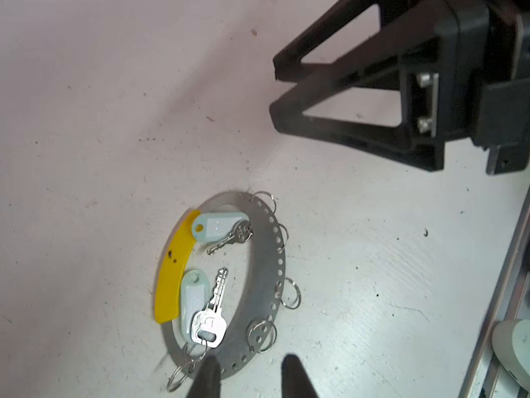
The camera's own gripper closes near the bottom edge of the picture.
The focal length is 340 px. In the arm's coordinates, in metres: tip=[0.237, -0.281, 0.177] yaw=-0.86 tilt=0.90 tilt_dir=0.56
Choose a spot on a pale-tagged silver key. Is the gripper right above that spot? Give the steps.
Pale-tagged silver key: at (210, 325)
Spot straight below the gripper: (205, 360)
Error right in the image: about 0.002 m
Error up in the image: about 0.022 m
Image right, in the arm's axes = (cos(yaw), sin(yaw)) = (cos(-0.86), sin(-0.86)) = (0.652, -0.758)
Image up, in the arm's axes = (-sin(yaw), cos(yaw)) = (0.758, 0.652)
Move = error right * image right + error up * image up = 0.002 * (0.652, -0.758) + 0.022 * (0.758, 0.652) = (0.018, 0.013) m
Target = tip + move = (0.237, -0.281) + (0.018, 0.013) = (0.255, -0.268) m
Distance to move = sqrt(0.018^2 + 0.013^2) = 0.022 m
Lined up (within 0.02 m)? 0.022 >= 0.02, so no
